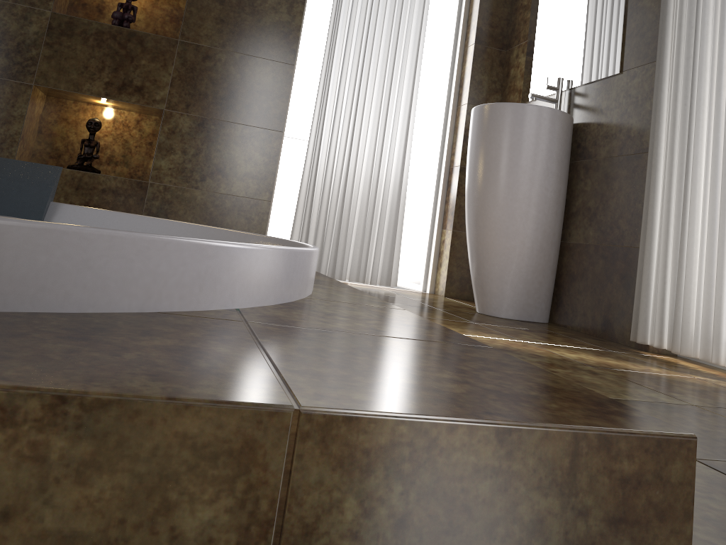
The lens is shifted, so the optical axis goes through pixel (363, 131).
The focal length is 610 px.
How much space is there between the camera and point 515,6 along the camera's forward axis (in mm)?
3565

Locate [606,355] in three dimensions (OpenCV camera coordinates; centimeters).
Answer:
(74, 68, 187)

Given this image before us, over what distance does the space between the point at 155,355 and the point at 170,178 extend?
2572mm

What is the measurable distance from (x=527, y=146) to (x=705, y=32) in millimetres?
782

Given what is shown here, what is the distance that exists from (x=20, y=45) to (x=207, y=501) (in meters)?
2.93

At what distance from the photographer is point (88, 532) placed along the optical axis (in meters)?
0.37

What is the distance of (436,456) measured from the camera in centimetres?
43

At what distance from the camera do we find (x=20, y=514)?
1.17ft

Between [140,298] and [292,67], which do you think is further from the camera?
[292,67]

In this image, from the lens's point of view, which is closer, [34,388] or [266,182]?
[34,388]

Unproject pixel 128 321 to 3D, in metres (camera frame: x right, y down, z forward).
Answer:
(-0.24, 0.19, 0.62)

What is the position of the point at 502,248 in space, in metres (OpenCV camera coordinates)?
(0.58, 0.49, 2.55)

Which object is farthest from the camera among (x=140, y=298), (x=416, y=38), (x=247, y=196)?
(x=416, y=38)

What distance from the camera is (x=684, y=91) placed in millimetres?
2127

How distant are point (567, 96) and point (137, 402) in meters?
2.75

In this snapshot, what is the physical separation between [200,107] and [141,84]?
0.97 ft

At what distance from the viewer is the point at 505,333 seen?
6.71ft

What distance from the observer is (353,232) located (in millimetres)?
3164

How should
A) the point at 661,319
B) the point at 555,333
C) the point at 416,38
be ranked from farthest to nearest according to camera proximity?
the point at 416,38, the point at 555,333, the point at 661,319

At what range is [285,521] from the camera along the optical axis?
398mm

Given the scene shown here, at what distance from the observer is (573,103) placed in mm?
2825

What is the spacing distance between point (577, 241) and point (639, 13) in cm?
98
